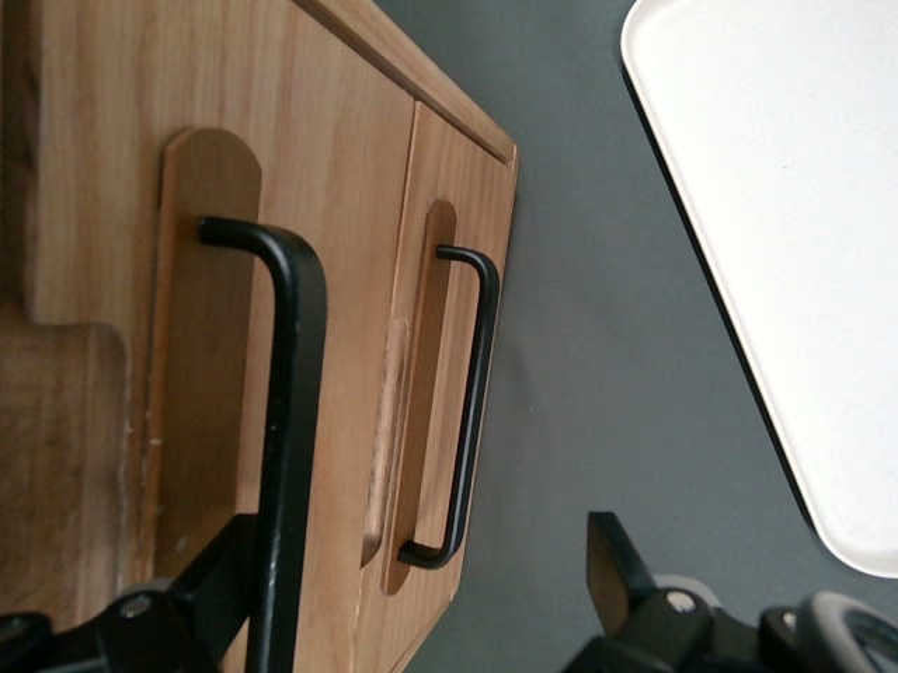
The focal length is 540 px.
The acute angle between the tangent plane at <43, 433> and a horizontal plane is 87 deg.
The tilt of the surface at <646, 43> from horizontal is 3 deg.
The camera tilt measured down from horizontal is 67 deg.
